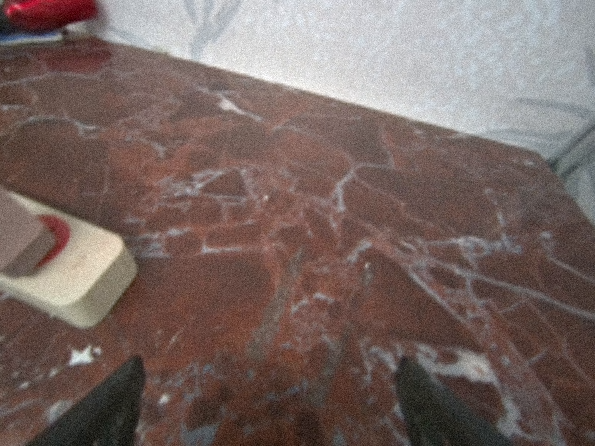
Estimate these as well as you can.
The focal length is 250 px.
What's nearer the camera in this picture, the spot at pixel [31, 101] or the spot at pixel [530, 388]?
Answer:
the spot at pixel [530, 388]
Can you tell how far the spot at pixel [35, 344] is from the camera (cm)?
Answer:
roughly 12.2 centimeters
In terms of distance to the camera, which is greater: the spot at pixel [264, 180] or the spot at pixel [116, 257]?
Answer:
the spot at pixel [264, 180]
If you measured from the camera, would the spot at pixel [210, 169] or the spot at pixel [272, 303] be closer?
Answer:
the spot at pixel [272, 303]
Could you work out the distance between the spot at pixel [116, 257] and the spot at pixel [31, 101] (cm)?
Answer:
roughly 27.0 centimeters
